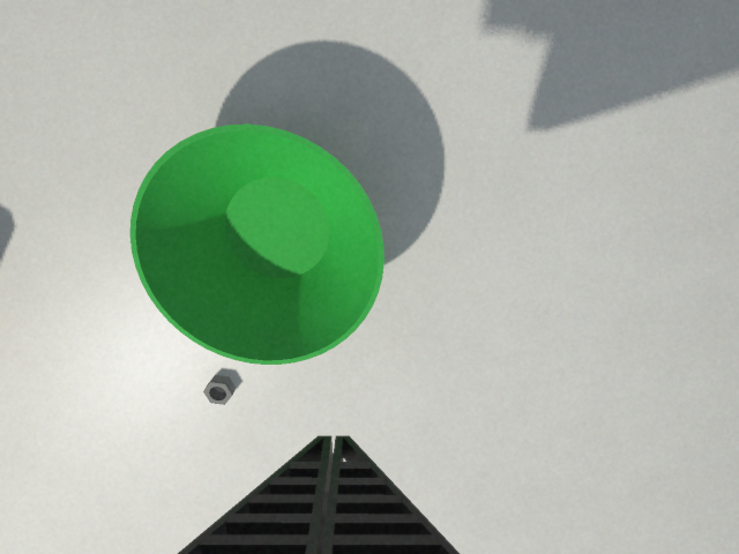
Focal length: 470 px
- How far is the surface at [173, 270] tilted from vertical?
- Roughly 32°.
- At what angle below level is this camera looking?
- Roughly 67°.
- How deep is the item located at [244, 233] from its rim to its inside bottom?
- Roughly 34 mm.
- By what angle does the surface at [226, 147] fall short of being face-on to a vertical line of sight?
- Roughly 59°.
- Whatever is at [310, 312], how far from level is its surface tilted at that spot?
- Roughly 56°.
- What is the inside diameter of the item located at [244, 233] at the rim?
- Roughly 91 mm.
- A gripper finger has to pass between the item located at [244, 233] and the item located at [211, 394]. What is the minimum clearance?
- Roughly 47 mm.
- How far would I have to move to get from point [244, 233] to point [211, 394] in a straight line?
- Roughly 88 mm.
